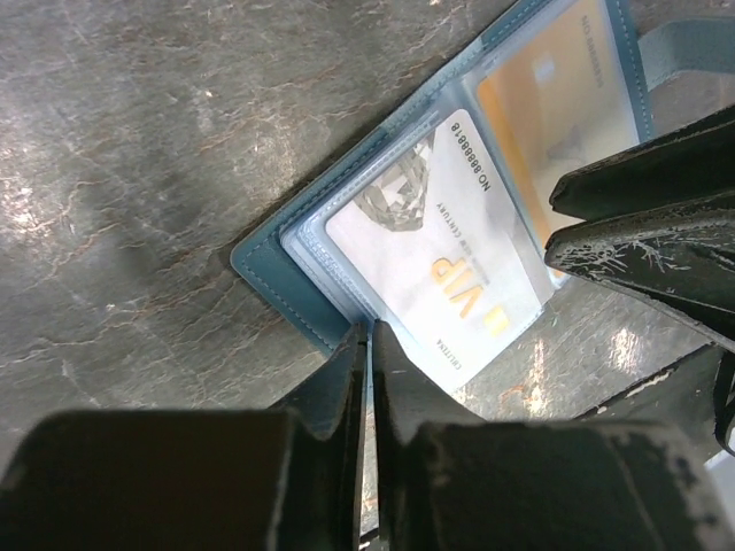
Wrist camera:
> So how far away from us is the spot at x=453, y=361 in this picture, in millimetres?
approx. 167 millimetres
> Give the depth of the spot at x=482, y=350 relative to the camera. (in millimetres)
approx. 172 millimetres
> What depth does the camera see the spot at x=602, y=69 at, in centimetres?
approx. 15.6 centimetres
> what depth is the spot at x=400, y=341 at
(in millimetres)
approx. 154 millimetres
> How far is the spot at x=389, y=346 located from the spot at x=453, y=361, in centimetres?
approx. 5.5 centimetres
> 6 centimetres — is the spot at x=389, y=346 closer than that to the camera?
no
